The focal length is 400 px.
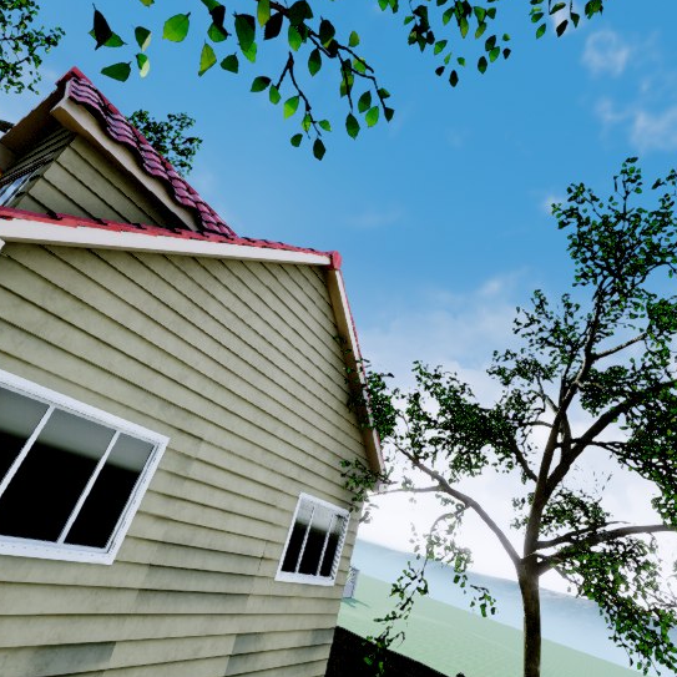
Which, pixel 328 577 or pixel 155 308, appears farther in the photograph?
pixel 328 577

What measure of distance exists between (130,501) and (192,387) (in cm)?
146

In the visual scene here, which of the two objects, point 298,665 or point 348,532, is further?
point 348,532

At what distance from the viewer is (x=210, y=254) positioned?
5243 millimetres

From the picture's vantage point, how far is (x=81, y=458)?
421 cm

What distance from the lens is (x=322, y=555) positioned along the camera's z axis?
780cm

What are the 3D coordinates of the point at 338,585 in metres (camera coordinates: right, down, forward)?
(0.00, 5.03, 8.24)

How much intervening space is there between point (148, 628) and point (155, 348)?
10.8 ft

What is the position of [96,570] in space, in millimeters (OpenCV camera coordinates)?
(-2542, 2436, 4291)

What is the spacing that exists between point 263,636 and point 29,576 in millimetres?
3989

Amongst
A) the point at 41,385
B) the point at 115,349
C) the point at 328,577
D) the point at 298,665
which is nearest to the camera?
the point at 41,385

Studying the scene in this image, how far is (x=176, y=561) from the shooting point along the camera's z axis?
508 centimetres

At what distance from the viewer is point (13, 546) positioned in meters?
3.68

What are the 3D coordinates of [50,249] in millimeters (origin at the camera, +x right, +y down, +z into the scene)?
(-2783, -857, 3887)

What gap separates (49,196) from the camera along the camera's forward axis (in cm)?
428

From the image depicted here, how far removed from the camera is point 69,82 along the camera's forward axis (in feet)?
16.6

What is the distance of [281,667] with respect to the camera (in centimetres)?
677

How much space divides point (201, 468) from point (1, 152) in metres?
5.17

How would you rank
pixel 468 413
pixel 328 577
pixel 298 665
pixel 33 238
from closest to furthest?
pixel 33 238 → pixel 298 665 → pixel 328 577 → pixel 468 413

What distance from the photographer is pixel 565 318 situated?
1104 centimetres

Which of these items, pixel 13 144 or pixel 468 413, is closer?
pixel 13 144

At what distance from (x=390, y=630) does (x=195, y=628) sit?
96.9 feet

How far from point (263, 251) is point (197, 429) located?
2696 millimetres
